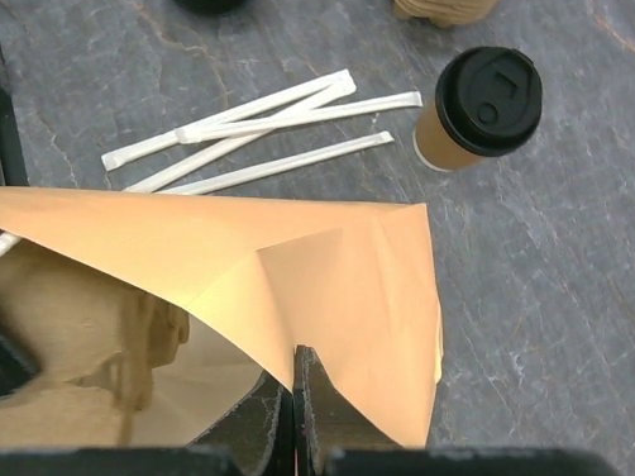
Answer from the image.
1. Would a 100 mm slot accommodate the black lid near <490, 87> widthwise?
Yep.
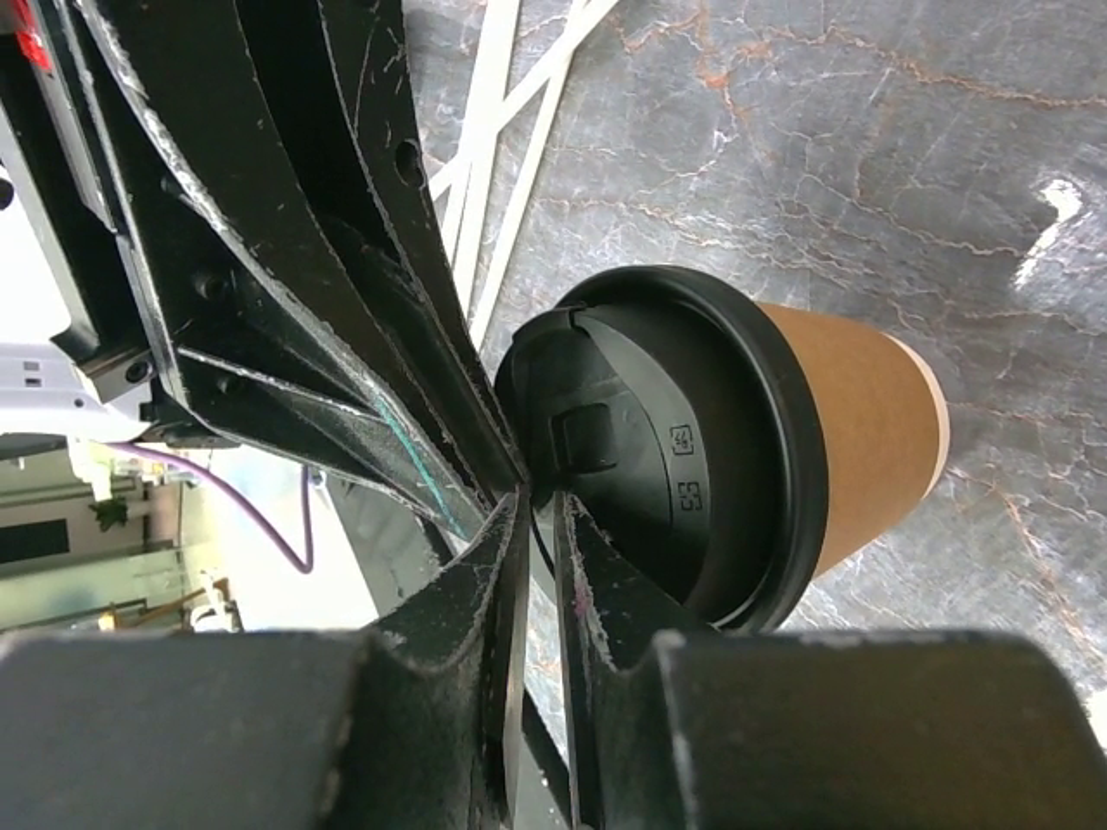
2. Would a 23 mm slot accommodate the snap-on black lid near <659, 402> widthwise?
Nope.
